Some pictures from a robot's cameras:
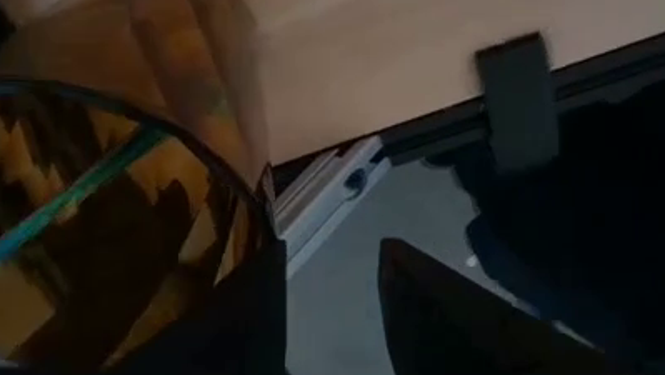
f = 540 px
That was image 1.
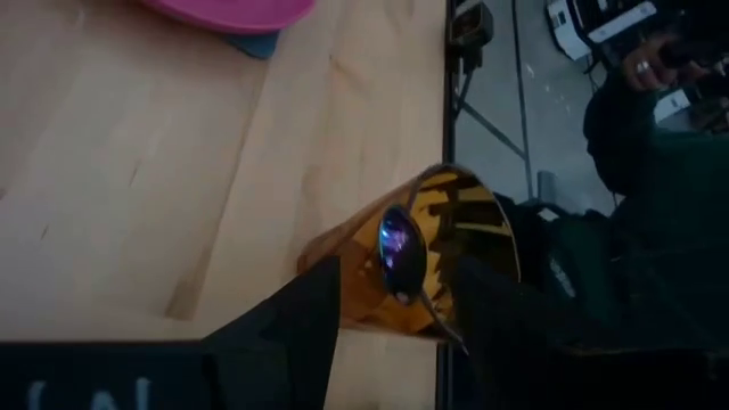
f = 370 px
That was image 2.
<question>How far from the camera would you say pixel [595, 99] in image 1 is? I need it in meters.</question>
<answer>Somewhere near 0.225 metres.</answer>
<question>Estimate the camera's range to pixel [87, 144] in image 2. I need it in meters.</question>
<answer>The depth is 0.185 metres.</answer>
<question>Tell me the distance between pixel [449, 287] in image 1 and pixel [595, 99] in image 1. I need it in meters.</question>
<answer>Around 0.175 metres, point to point.</answer>
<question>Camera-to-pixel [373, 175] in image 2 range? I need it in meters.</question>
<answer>It's 0.317 metres away.</answer>
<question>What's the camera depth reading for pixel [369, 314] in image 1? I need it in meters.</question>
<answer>Its depth is about 0.316 metres.</answer>
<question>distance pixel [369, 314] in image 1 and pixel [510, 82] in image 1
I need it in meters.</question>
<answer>Looks like 0.159 metres.</answer>
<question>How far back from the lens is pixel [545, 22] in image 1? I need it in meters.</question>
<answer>It's 0.205 metres away.</answer>
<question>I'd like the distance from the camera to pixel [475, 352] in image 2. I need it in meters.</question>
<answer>I'd estimate 0.087 metres.</answer>
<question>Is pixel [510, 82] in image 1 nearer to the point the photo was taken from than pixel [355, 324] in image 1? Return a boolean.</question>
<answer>true</answer>
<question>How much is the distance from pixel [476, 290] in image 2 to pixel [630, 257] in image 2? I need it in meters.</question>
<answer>They're about 0.700 metres apart.</answer>
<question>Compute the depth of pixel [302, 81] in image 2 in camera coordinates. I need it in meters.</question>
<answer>0.288 metres, roughly.</answer>
